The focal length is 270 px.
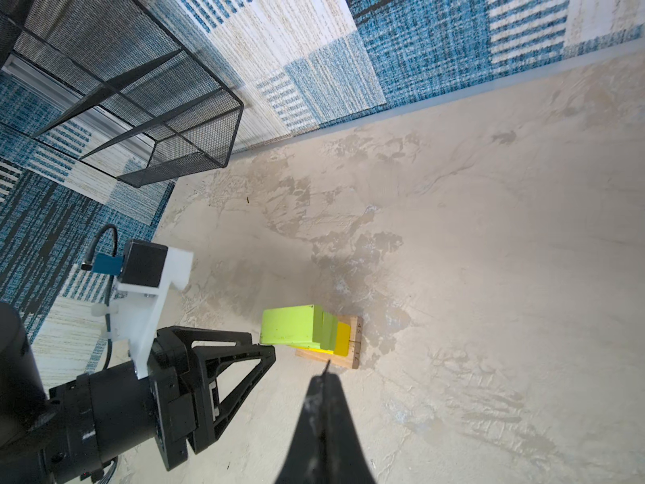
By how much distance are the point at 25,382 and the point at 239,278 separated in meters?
0.30

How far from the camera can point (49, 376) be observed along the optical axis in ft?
1.94

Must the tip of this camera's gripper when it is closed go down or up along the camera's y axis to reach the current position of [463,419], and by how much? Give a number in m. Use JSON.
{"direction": "down", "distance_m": 0.089}

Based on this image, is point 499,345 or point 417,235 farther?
point 417,235

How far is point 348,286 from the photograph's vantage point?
0.33m

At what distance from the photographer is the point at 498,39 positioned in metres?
0.32

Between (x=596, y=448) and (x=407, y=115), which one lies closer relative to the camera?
(x=596, y=448)

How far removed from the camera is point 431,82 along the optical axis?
38.0cm

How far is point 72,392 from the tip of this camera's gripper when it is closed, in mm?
192

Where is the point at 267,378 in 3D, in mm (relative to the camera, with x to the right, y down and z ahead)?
(-70, 161, 347)

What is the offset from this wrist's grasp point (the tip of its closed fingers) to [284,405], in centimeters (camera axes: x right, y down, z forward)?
(-4.3, 12.9, 22.5)

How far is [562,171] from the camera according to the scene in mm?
255

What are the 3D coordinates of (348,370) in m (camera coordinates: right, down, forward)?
(0.028, 0.129, 0.294)

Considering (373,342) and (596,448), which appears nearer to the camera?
(596,448)

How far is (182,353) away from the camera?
0.21 metres

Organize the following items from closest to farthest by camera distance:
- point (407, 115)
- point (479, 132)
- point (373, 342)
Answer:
point (373, 342)
point (479, 132)
point (407, 115)

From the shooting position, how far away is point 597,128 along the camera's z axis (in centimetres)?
25.2

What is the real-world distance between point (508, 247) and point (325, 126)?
1.184 ft

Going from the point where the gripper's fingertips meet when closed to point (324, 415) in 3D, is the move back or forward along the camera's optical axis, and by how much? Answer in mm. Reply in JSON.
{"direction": "back", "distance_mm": 21}

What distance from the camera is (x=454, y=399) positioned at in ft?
0.77

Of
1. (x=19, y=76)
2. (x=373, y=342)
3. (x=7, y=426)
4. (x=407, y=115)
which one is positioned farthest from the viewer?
(x=19, y=76)

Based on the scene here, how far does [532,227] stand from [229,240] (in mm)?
442

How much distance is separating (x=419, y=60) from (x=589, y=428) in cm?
39.1

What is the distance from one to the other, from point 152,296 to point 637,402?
1.144ft

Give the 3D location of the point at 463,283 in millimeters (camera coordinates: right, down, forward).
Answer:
(137, 38, 265)

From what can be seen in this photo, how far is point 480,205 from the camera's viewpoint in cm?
28.3

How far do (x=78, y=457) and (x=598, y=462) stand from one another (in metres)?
0.34
